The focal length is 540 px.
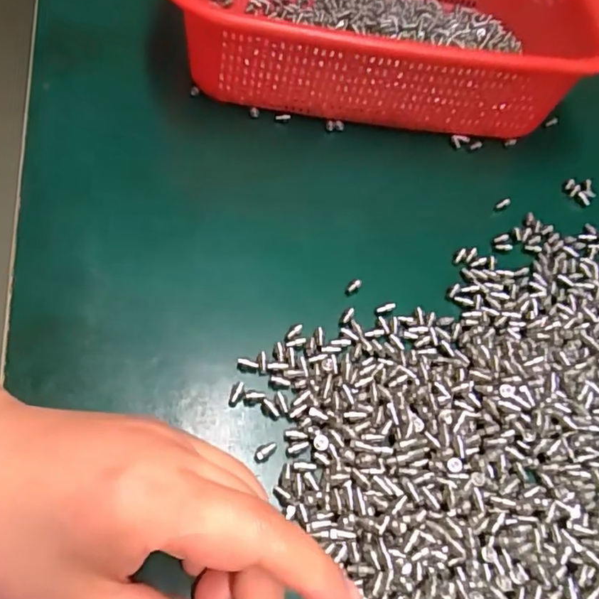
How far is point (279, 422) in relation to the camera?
24.6 centimetres

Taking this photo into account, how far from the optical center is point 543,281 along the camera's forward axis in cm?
31.7

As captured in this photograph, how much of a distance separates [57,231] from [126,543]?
7.61 inches

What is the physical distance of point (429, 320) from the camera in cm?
28.8

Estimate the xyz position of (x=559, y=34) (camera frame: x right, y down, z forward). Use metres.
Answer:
(0.195, -0.201, 0.426)

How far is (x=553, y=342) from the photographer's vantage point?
0.955 ft

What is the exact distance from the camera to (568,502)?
24.6 cm

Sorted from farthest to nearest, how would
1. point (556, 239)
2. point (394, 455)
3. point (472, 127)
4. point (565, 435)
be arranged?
point (472, 127)
point (556, 239)
point (565, 435)
point (394, 455)

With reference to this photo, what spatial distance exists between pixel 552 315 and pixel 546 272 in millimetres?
31

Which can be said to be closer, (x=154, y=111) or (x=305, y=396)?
(x=305, y=396)

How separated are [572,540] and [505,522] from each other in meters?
0.029

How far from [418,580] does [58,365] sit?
176 mm

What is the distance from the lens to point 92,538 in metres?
0.154

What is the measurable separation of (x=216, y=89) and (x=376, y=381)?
22.1 centimetres

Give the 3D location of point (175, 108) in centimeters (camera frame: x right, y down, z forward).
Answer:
(-8.7, -13.3, 36.9)

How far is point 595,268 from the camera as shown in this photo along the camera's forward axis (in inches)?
13.06

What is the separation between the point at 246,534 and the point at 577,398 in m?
0.186

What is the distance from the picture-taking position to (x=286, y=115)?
36.2 cm

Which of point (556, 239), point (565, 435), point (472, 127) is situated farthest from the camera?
point (472, 127)

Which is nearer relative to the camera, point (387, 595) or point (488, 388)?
point (387, 595)

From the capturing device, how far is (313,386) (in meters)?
0.253

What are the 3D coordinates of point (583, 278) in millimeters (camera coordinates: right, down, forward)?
(161, -12, 326)

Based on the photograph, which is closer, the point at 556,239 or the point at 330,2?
the point at 556,239
